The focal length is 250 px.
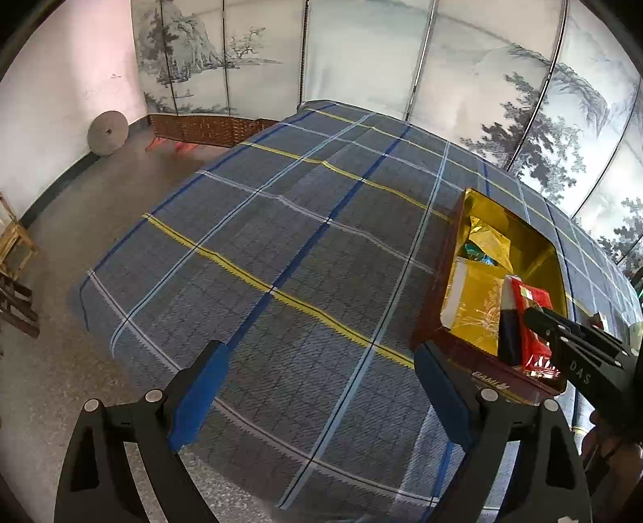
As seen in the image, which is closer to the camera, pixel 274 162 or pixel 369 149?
pixel 274 162

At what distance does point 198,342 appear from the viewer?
0.617ft

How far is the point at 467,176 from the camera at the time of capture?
0.417 meters

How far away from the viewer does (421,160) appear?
1.385 feet

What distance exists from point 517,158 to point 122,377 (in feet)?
4.197

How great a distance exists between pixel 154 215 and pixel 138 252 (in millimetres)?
64

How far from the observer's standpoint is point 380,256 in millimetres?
264

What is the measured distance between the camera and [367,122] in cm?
51.0

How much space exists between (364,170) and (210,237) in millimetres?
246

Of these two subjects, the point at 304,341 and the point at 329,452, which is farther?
the point at 304,341

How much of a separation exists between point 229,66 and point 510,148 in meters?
1.416

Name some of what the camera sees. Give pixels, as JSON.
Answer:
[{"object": "round stone disc", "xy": [107, 132]}]

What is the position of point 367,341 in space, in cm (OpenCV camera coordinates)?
(3.9, 6.8, 20.4)

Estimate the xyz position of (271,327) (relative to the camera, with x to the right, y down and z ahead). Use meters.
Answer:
(-0.043, 0.056, 0.205)

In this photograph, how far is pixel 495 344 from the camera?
0.166 meters

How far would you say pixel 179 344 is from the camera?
184 mm

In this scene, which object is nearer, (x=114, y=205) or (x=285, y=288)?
(x=285, y=288)

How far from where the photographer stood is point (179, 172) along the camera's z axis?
4.648ft
